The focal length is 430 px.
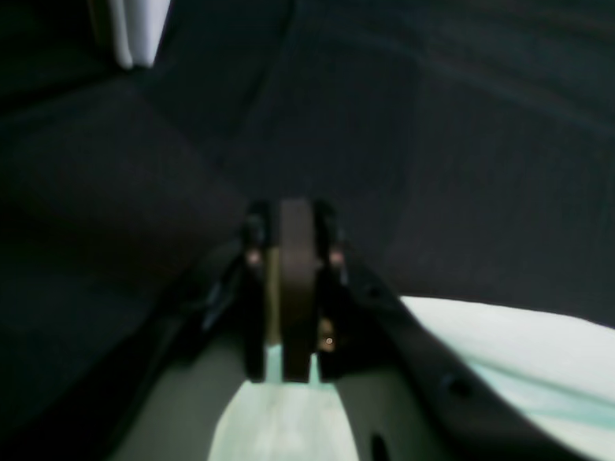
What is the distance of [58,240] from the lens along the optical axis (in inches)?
8.65

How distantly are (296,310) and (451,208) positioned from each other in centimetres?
21.2

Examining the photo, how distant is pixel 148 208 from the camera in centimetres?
23.5

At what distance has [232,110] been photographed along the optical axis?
0.261m

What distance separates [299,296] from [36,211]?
0.191 metres

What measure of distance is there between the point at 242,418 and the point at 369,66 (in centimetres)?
23.3

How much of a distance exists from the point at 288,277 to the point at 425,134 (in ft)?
0.736

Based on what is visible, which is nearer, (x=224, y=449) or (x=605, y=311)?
(x=224, y=449)

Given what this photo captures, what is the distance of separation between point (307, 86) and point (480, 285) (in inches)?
6.58

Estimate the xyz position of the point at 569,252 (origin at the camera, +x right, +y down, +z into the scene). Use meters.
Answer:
(0.178, 0.016, 0.298)

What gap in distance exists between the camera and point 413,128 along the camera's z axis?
289 millimetres

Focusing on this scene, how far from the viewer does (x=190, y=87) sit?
10.13 inches

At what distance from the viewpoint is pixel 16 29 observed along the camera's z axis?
23.9 centimetres

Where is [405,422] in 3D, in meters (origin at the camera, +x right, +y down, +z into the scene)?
(0.015, 0.030, 0.065)

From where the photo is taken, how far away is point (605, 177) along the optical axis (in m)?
0.321

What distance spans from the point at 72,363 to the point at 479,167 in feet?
0.894

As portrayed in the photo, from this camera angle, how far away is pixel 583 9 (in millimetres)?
354

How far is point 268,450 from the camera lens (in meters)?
0.220

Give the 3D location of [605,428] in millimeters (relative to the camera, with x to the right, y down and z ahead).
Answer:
(179, 119, 258)

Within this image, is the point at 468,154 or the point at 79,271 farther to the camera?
the point at 468,154

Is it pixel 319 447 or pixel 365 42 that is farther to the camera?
pixel 365 42
